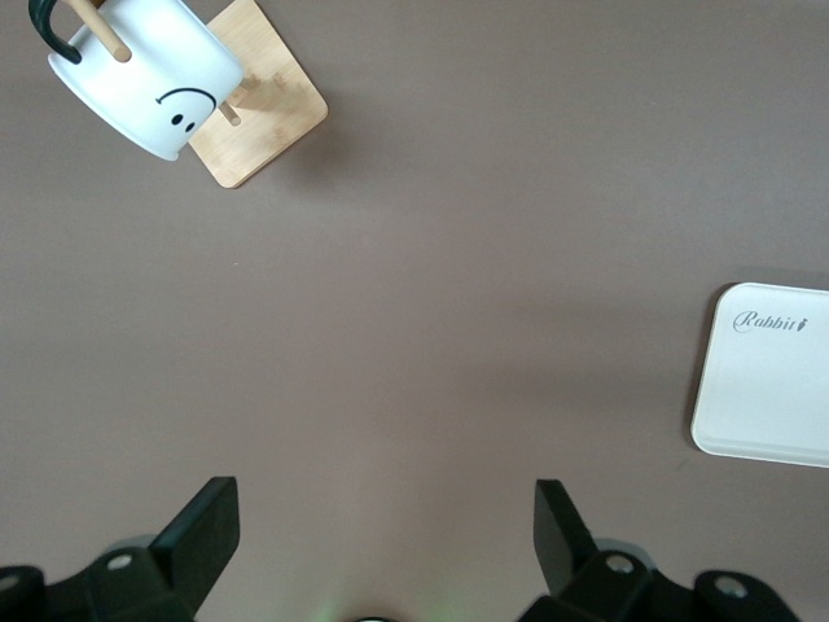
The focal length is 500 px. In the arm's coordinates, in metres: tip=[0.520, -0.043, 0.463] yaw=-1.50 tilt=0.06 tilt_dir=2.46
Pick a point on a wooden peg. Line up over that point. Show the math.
Wooden peg: pixel (101, 31)
Spot straight below the gripper: (425, 317)
Offset right in the picture ≈ -0.168 m
Offset up in the picture ≈ 0.207 m
Picture right, in the arm's axes = (cos(yaw), sin(yaw)) = (cos(-1.50), sin(-1.50)) = (0.071, -0.997)
Picture up, in the arm's axes = (-sin(yaw), cos(yaw)) = (0.997, 0.071)
Move = offset right × picture right + offset up × picture up = -0.168 × (0.071, -0.997) + 0.207 × (0.997, 0.071) = (0.194, 0.182) m
Goal = tip + move = (0.520, -0.043) + (0.194, 0.182) = (0.714, 0.139) m
Length of the move = √(0.194² + 0.182²) = 0.266 m
Lined up before moving (within 0.02 m)? 0.266 ≥ 0.02, so no
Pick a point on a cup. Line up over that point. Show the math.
Cup: pixel (157, 87)
Spot straight below the gripper: (425, 317)
Offset right in the picture ≈ -0.164 m
Offset up in the picture ≈ 0.192 m
Picture right, in the arm's axes = (cos(yaw), sin(yaw)) = (cos(-1.50), sin(-1.50)) = (0.071, -0.997)
Picture up, in the arm's axes = (-sin(yaw), cos(yaw)) = (0.997, 0.071)
Move = offset right × picture right + offset up × picture up = -0.164 × (0.071, -0.997) + 0.192 × (0.997, 0.071) = (0.180, 0.177) m
Goal = tip + move = (0.520, -0.043) + (0.180, 0.177) = (0.700, 0.134) m
Length of the move = √(0.180² + 0.177²) = 0.252 m
Lined up before moving (within 0.02 m)? 0.252 ≥ 0.02, so no
